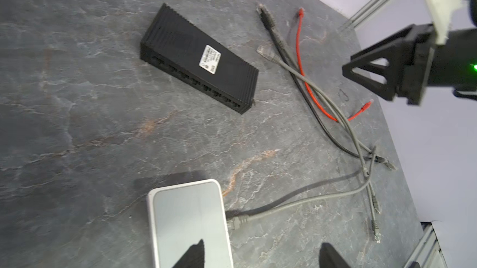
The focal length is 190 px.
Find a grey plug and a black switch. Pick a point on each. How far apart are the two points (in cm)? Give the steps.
Grey plug: pixel (236, 221), depth ≈ 21.9 cm
Black switch: pixel (176, 43), depth ≈ 21.8 cm
Offset across the image ≈ 20.7 cm
Depth offset = 21.9 - 21.8 = 0.1 cm
Straight-line distance = √(offset across the image² + depth offset²) = √(20.7² + 0.1²) = 20.7 cm
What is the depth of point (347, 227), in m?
0.35
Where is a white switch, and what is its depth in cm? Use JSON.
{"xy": [188, 229], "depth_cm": 17.9}
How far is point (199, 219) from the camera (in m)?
0.19
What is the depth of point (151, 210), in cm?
16.6
